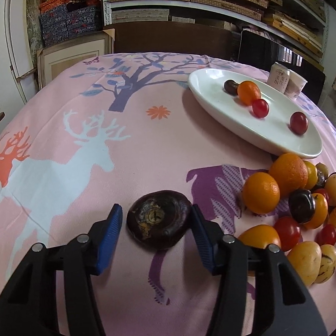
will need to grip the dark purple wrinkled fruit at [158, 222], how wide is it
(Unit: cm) About 4.2 cm, judging by the image.
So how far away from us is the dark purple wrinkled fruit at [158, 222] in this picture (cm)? Depth: 10.1 cm.
